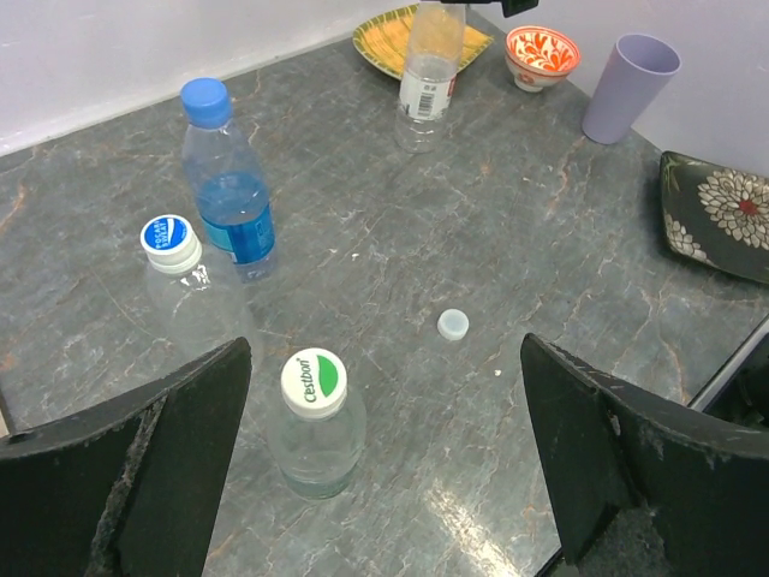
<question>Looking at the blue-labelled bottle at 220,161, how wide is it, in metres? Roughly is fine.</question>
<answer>about 0.06 metres</answer>
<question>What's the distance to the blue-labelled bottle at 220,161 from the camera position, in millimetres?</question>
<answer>about 362 millimetres</answer>
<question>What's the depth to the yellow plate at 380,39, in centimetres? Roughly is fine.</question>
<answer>about 73 centimetres</answer>
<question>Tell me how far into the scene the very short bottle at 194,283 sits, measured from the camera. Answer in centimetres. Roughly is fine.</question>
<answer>about 31 centimetres</answer>
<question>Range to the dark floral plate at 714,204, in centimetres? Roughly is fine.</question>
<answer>about 64 centimetres</answer>
